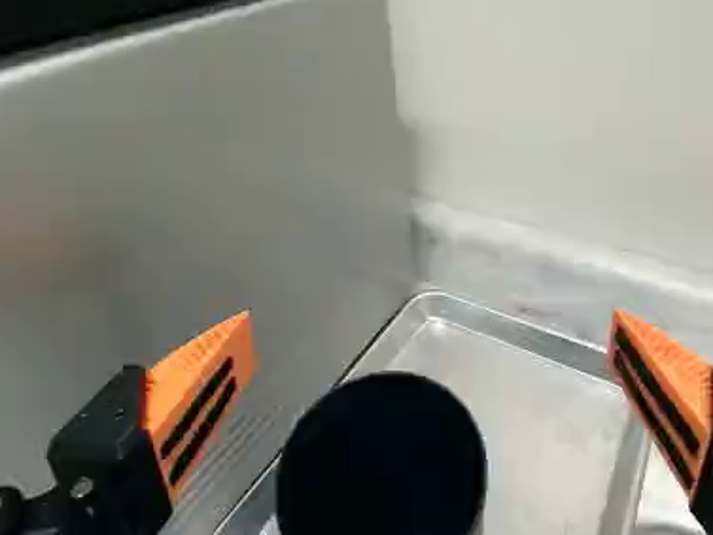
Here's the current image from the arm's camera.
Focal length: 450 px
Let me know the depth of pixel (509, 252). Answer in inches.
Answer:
16.4 inches.
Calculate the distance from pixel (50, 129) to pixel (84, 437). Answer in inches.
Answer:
That's roughly 4.7 inches.
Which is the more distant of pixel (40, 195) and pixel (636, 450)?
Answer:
It's pixel (636, 450).
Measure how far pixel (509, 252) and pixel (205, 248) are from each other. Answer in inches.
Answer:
Just about 10.9 inches.
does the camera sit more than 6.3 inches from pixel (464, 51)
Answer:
yep
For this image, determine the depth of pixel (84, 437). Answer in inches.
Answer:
Somewhere near 4.7 inches.
